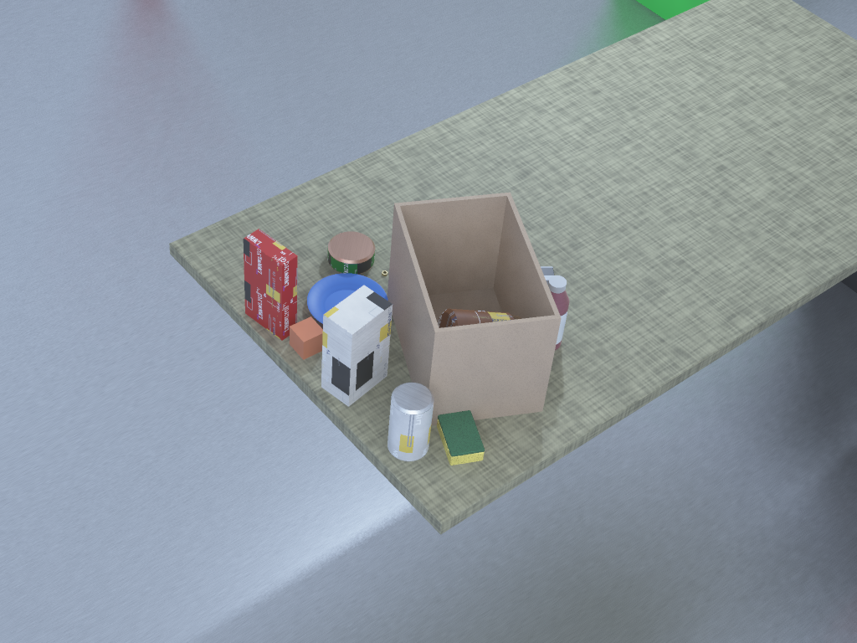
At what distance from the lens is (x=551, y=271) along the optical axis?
2.455 m

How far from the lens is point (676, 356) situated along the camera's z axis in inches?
96.56

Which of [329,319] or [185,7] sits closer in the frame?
[329,319]

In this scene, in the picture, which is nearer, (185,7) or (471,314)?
(471,314)

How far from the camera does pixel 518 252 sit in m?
2.349

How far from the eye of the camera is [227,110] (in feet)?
14.286

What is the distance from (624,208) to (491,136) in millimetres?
319

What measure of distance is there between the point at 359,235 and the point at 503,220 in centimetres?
28.9

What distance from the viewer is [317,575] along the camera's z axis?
125.74 inches

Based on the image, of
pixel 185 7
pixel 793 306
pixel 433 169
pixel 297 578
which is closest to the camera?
pixel 793 306

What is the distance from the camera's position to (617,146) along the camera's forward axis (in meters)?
2.853

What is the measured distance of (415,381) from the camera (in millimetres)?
2333

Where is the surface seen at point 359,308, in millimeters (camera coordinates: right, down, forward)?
(-109, -20, 2235)

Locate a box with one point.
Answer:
(270,283)

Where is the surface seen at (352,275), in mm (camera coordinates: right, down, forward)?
(-134, -82, 2513)

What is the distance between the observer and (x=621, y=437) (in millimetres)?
3546

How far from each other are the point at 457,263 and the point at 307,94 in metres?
2.110

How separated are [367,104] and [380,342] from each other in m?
2.260

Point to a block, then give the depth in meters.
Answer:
[306, 337], 2.359 meters
